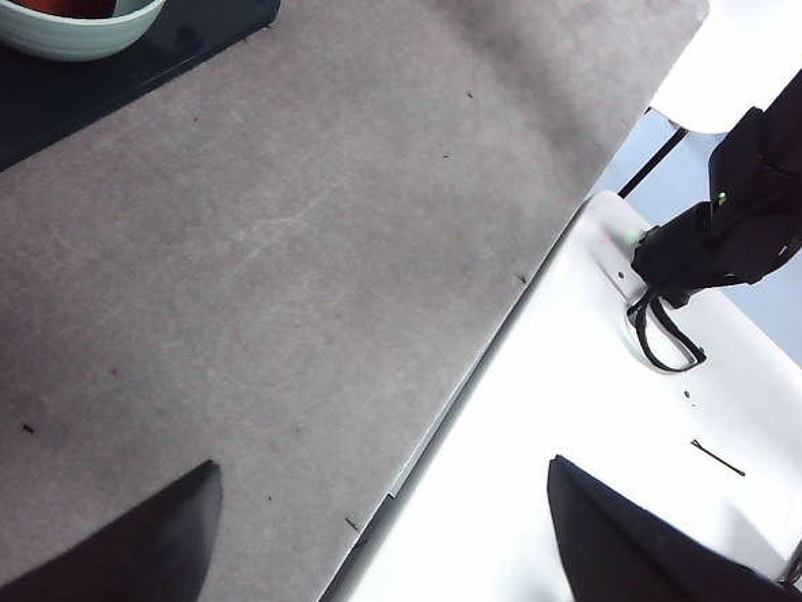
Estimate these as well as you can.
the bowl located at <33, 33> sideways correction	Left: 6.6 inches.
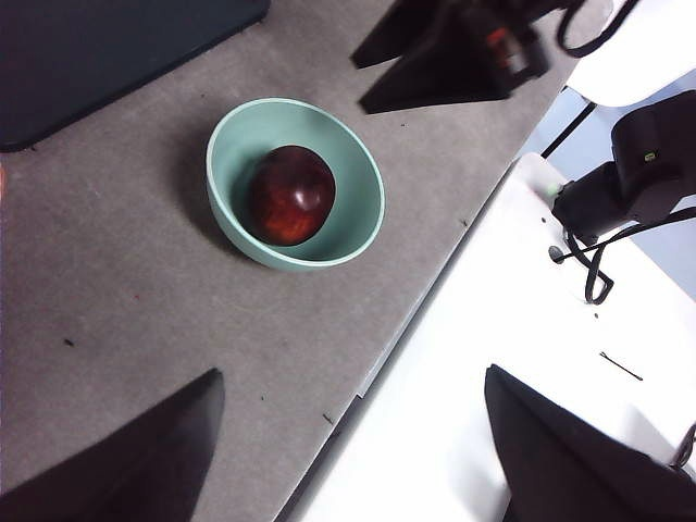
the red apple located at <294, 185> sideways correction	Left: 1.6 inches.
